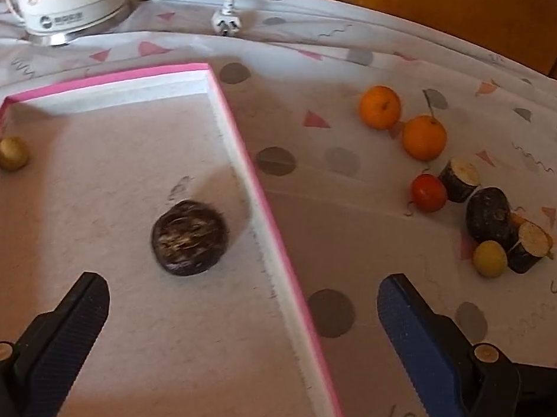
[request] Give me the width of the dark round fruit at (191, 235), please. In cm, please. Return JSON.
[reply] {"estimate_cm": 4.2}
[request] Is it the small tan fruit at (10, 150) or the dark round fruit at (191, 235) that's closer to the camera? Return JSON.
[reply] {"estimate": "dark round fruit"}
